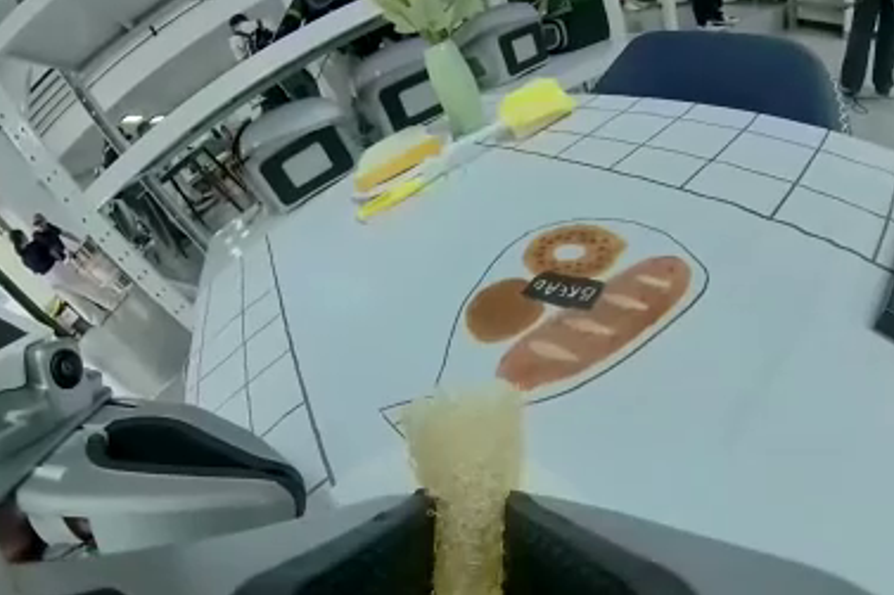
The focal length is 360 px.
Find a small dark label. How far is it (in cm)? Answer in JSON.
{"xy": [548, 288], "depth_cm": 21.9}
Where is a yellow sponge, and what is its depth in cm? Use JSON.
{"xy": [539, 103], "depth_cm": 38.0}
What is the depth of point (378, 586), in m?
0.072
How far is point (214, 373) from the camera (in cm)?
31.5
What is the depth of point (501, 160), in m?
0.371
